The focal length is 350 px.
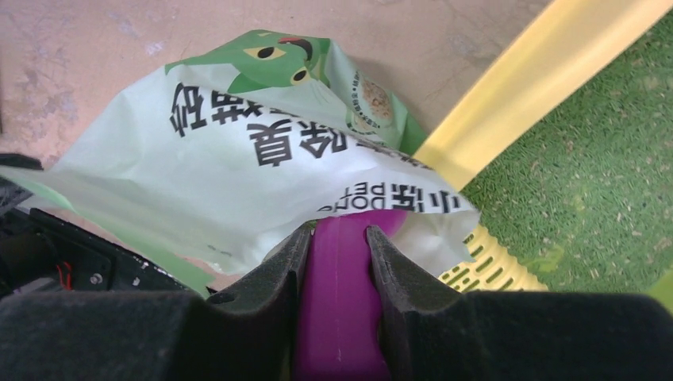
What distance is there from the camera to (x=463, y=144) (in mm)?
228

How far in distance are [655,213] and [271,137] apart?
35.1 cm

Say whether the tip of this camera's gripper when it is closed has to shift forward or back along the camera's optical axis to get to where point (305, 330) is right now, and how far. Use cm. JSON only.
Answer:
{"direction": "back", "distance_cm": 6.7}

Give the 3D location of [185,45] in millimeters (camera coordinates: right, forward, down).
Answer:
(-162, 351, -155)

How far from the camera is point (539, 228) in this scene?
0.324 meters

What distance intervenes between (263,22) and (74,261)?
1.277 feet

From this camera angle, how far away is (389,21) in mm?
311

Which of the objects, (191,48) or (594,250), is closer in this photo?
(594,250)

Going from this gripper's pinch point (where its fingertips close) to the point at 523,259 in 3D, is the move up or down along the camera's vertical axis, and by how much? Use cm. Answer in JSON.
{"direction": "down", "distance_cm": 4.8}

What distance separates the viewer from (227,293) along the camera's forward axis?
0.077m

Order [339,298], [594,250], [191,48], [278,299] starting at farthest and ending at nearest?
[191,48]
[594,250]
[339,298]
[278,299]

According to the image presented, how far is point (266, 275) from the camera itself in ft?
0.296

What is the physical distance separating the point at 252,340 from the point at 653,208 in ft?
1.276

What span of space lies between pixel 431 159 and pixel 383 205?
0.120m

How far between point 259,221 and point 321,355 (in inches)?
3.72

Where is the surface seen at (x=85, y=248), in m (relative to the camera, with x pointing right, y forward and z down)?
(-0.329, 0.435, 0.067)

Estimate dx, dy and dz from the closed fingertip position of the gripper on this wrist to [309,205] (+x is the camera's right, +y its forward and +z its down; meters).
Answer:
(-0.013, 0.000, -0.011)

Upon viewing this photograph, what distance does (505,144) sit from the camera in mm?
210

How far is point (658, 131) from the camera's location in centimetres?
28.9

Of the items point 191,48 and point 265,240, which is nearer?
point 265,240

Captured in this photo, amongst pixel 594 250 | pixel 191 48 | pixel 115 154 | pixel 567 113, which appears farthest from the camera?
pixel 191 48

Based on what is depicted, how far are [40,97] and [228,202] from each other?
396 mm

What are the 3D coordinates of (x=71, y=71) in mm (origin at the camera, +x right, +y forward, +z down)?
(-305, 382, -140)

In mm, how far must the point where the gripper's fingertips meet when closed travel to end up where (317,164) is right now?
31

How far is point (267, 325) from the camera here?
5.8cm

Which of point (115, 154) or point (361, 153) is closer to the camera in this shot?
point (361, 153)

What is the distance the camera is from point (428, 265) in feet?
0.547
